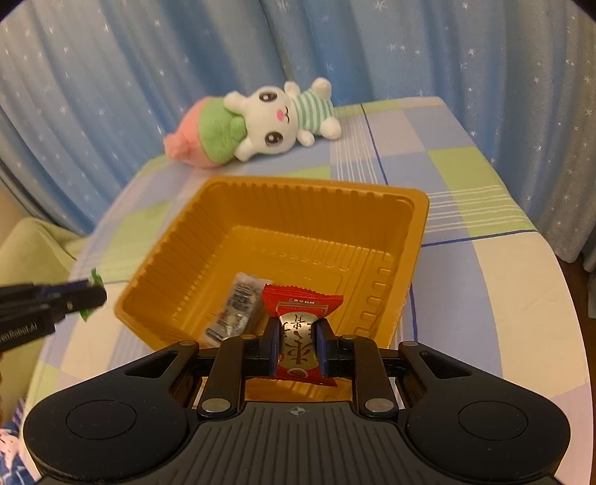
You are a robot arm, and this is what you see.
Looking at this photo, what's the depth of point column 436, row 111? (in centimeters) 43cm
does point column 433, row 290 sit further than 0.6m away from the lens no
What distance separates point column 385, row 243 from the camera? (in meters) 0.27m
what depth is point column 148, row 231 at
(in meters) 0.45m
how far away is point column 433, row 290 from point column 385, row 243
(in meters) 0.07m
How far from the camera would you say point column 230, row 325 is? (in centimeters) 25cm
